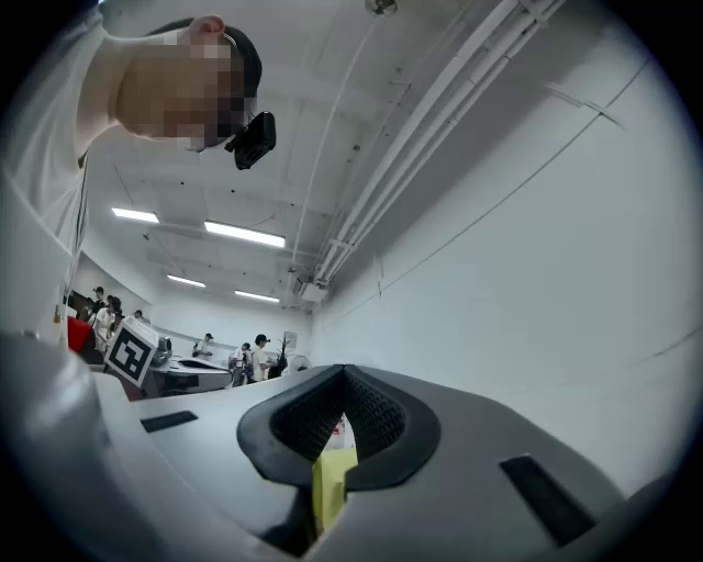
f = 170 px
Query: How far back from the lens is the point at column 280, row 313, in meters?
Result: 4.99
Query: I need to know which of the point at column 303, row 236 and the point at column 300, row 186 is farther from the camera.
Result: point at column 303, row 236
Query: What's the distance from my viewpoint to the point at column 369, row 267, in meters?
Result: 2.40
